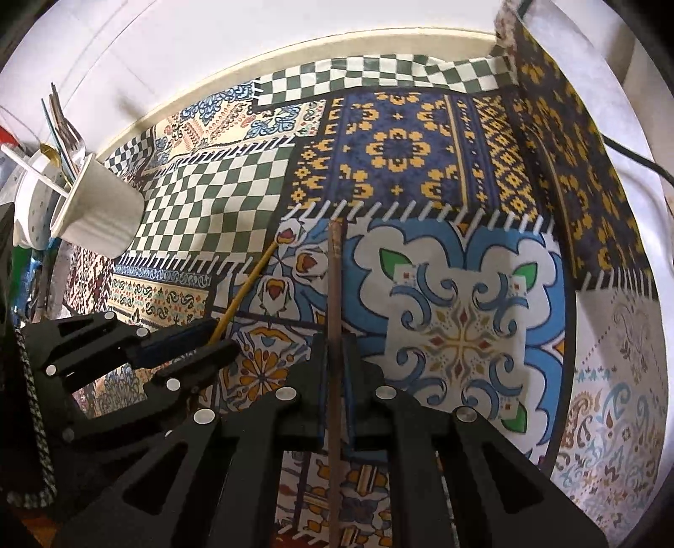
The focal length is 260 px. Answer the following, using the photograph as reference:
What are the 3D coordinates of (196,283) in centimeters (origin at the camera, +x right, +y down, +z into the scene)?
(-9.5, 0.3, 16.9)

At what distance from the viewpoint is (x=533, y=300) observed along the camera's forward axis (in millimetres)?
105

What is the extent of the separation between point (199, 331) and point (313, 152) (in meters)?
0.142

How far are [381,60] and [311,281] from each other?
207 millimetres

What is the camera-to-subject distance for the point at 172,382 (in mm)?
98

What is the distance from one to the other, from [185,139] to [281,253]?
0.731ft

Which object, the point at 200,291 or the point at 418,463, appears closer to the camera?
the point at 418,463

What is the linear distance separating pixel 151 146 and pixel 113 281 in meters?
0.196

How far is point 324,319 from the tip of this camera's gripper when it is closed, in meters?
0.017

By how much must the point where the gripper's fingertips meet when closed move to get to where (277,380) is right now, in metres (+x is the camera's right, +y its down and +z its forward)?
(-0.030, 0.019, 0.004)

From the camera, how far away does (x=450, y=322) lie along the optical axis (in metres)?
0.115

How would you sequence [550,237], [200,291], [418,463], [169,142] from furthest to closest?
1. [169,142]
2. [200,291]
3. [550,237]
4. [418,463]

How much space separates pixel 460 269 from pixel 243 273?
0.413 feet

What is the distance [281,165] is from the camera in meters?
0.175

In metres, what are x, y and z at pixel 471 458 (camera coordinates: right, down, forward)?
(0.036, 0.046, 0.047)

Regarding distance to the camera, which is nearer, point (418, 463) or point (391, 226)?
point (418, 463)

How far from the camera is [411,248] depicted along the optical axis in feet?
0.430

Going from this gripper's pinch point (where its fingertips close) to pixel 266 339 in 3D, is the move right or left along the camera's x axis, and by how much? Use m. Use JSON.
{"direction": "left", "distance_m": 0.037}

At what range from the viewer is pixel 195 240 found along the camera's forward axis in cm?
18.1

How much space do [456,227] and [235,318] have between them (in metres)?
0.138

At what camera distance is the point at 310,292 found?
140 millimetres

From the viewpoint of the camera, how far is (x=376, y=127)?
0.163 metres

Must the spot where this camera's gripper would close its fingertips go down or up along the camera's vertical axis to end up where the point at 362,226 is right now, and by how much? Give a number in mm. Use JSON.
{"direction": "up", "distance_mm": 66}

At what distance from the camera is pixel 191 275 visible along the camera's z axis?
0.566 ft

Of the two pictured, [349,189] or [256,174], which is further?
[256,174]

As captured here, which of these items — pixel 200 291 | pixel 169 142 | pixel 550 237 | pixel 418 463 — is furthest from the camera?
pixel 169 142

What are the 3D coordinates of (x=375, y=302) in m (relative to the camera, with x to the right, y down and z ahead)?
(0.023, 0.012, 0.128)
